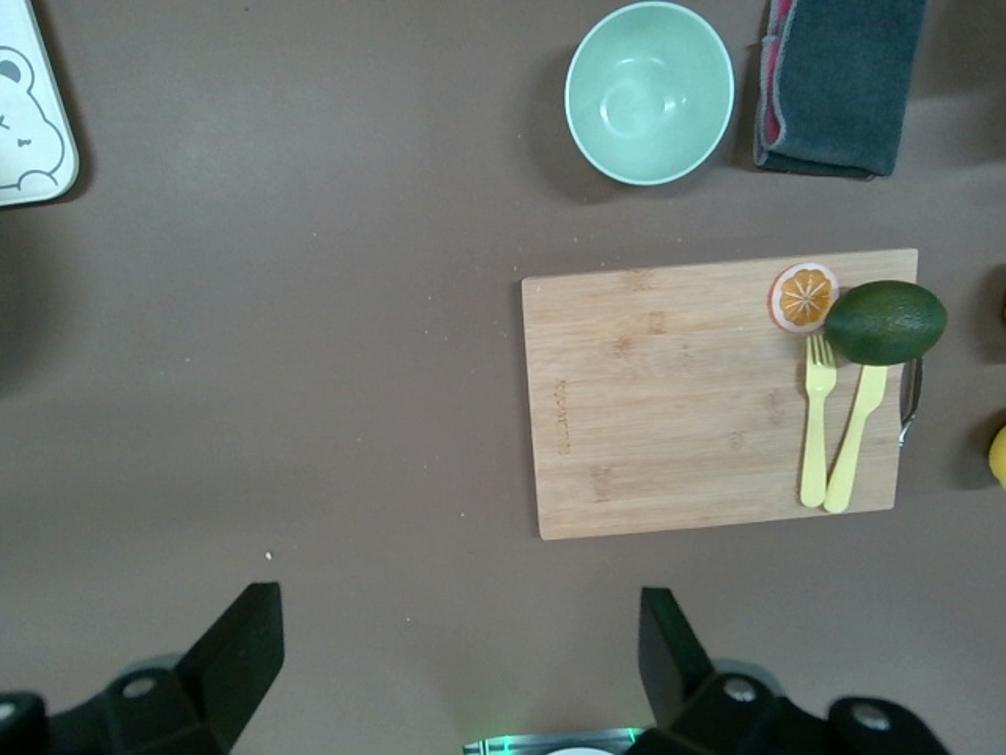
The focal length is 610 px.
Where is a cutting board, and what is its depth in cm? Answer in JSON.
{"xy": [665, 378], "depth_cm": 51.9}
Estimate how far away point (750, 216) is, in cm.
50.0
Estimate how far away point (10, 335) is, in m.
0.51
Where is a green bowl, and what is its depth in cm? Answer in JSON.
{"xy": [651, 74], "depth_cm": 45.5}
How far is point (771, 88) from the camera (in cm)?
45.6
